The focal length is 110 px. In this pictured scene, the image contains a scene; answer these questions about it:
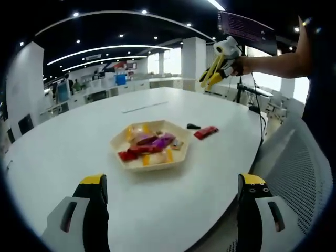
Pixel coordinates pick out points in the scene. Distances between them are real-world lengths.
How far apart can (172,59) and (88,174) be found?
6.124 meters

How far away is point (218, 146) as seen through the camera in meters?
0.299

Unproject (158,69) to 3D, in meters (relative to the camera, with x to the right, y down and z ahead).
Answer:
(-0.745, -3.222, 5.487)

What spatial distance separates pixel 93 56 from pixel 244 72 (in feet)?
21.811

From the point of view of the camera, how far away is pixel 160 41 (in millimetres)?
4277

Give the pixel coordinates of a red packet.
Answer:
(205,132)

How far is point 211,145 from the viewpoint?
305mm

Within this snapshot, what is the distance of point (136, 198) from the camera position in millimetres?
165

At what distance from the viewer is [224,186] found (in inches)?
7.21

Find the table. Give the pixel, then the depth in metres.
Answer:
(78, 141), 0.306 metres

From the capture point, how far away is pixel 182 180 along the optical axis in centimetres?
20.6

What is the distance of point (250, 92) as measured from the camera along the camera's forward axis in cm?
71.6

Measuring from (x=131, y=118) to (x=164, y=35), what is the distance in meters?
5.032

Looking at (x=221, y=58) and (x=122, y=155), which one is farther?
(x=221, y=58)

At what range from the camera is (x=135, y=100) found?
2.525ft

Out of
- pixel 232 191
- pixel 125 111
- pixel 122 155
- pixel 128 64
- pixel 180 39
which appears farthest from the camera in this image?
pixel 128 64

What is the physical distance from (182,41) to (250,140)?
18.063 ft

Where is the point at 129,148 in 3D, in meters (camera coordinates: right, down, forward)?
(-0.100, 0.049, 0.246)

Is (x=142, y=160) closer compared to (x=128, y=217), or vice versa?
(x=128, y=217)
